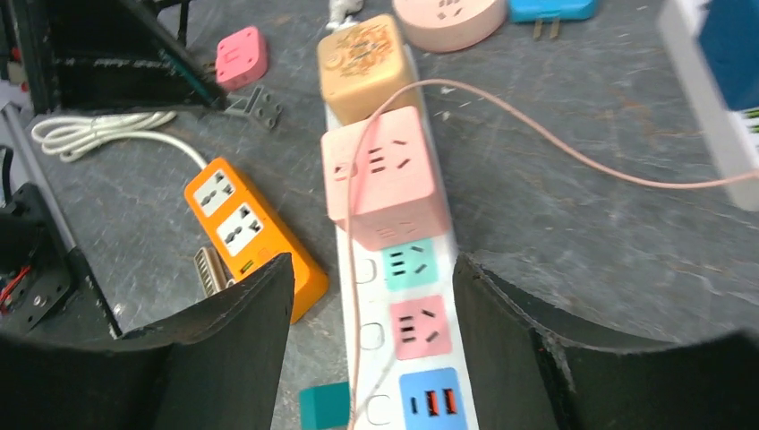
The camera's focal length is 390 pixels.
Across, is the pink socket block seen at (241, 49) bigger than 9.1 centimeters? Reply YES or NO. NO
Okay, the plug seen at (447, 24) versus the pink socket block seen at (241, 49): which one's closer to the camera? the plug
